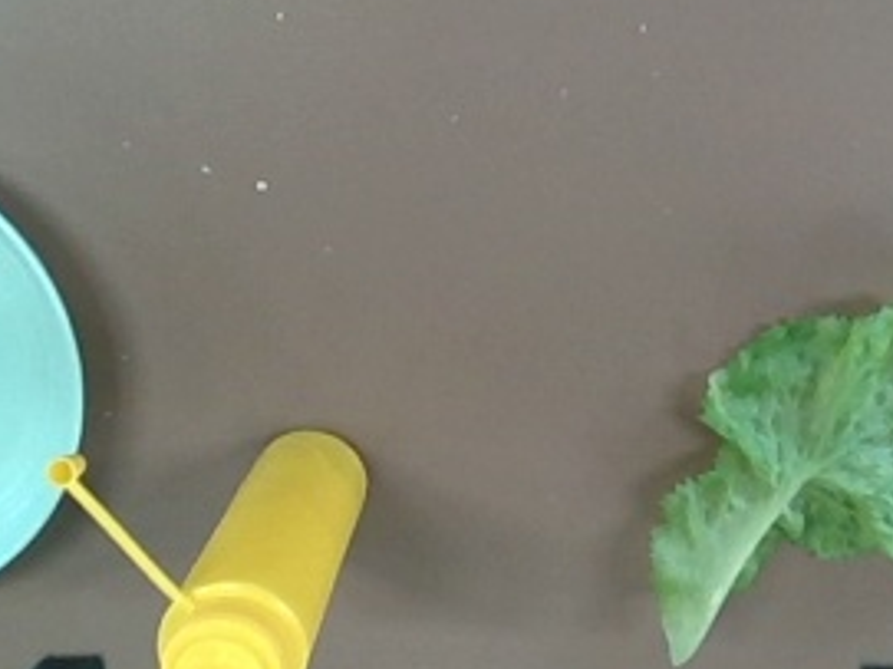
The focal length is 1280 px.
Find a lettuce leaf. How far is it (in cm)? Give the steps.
Location: (851, 423)
Edge pixels: (746, 343), (845, 555)
Size in pixels = sqrt((845 - 746)**2 + (555 - 343)**2) = 234 px
True size ~ 10.2 cm
Distance = focal length * true size / size in pixels = 1280 * 10.2 / 234 = 55.8 cm
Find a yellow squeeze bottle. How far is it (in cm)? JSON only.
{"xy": [245, 617], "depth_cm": 38.9}
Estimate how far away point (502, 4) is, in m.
0.495
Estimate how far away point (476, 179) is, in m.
0.509
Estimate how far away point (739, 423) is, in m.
0.517
